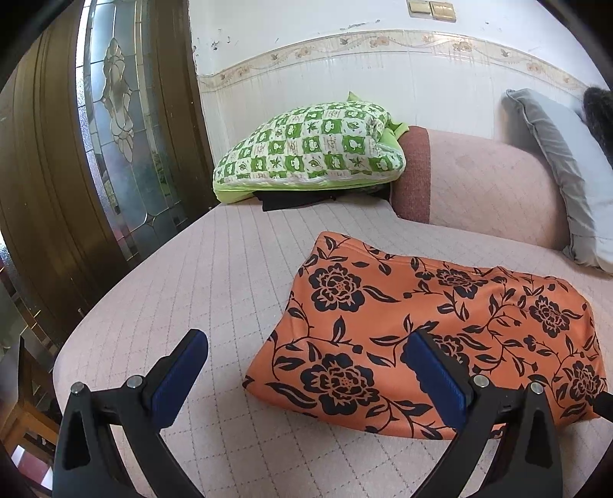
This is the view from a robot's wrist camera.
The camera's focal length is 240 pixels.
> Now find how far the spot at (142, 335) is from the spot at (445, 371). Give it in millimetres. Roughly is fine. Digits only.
383
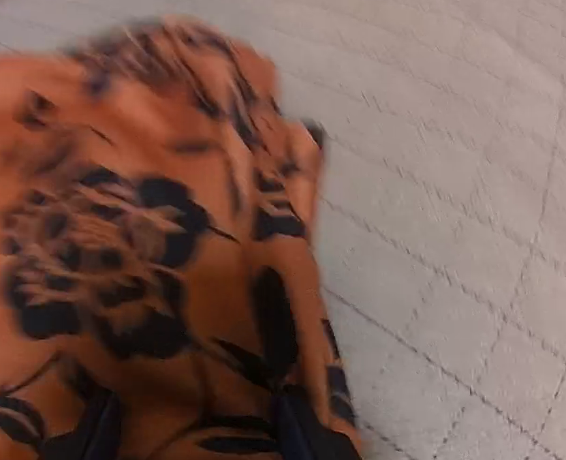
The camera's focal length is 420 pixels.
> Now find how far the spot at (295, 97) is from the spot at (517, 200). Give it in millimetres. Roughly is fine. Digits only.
132
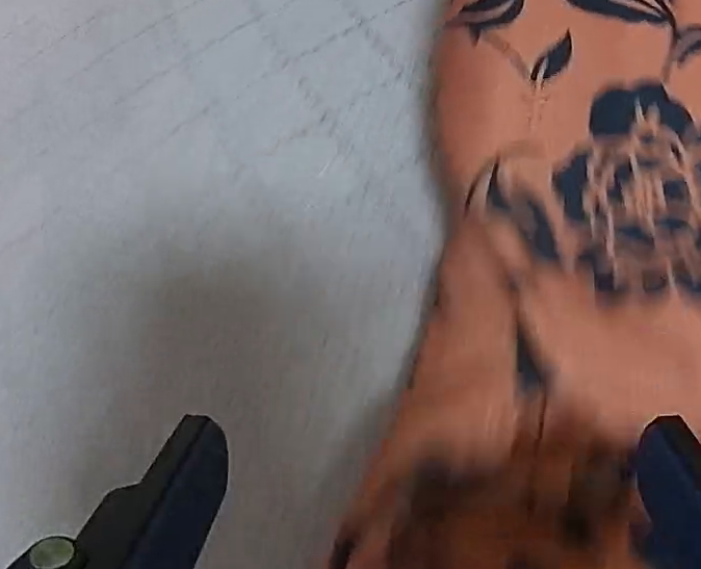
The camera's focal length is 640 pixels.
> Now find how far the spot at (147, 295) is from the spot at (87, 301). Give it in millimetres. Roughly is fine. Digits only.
20
